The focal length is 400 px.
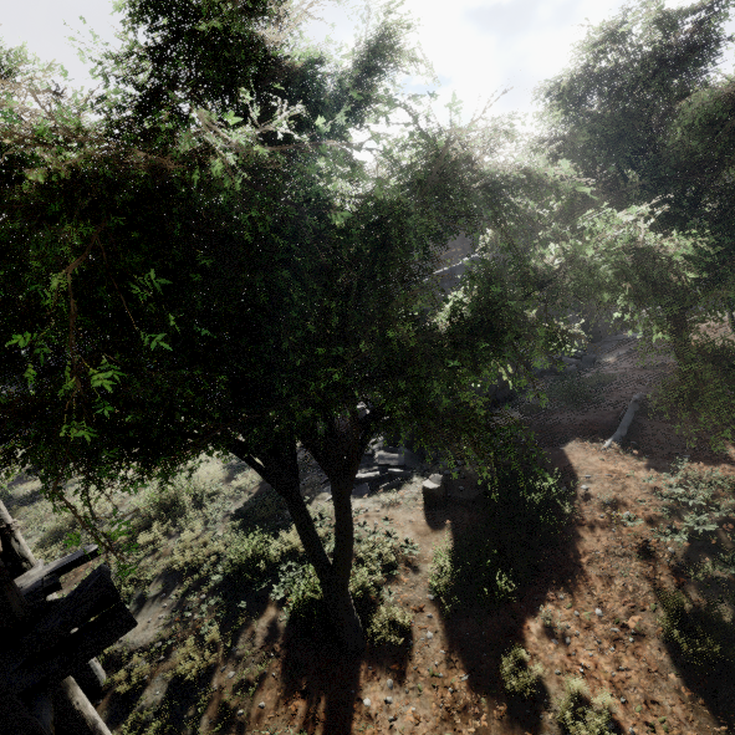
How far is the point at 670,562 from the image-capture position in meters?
6.49

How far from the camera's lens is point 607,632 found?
19.3ft

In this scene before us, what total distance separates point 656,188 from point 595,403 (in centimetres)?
593

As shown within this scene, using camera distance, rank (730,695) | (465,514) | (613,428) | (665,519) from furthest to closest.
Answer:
(613,428) > (465,514) > (665,519) > (730,695)

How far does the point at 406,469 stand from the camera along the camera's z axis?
430 inches

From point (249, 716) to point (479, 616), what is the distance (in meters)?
3.75

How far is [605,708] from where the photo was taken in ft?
16.8

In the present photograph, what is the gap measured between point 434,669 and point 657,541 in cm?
430

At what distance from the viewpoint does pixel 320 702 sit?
595 cm

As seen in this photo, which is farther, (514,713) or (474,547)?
(474,547)

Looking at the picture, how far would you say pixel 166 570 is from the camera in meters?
9.10

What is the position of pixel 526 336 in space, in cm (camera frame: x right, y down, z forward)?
(153, -30, 383)

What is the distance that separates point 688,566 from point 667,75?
821 cm

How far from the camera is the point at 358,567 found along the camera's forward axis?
7575 mm

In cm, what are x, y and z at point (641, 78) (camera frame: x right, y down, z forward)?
(459, -485, 661)

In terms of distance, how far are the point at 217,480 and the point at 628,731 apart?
10.9m

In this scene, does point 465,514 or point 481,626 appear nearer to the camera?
point 481,626

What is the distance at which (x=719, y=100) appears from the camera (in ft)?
18.2

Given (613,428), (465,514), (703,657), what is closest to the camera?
(703,657)

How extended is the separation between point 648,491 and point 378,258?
7.49m

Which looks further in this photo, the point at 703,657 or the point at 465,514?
the point at 465,514

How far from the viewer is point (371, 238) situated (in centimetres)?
352

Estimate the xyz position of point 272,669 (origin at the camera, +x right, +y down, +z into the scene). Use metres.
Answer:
(-1.52, 4.86, 6.50)
